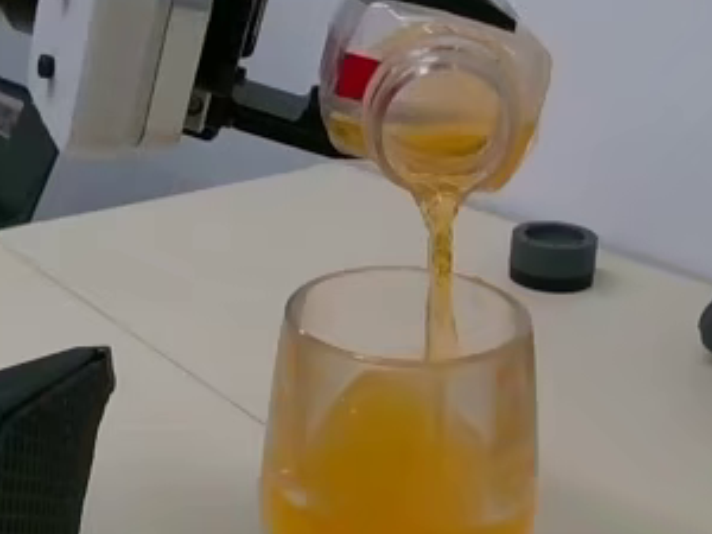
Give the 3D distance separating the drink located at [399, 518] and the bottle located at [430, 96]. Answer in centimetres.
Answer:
10.4
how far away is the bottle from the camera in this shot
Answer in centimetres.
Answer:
23.4
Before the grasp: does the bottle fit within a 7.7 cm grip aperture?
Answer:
Yes
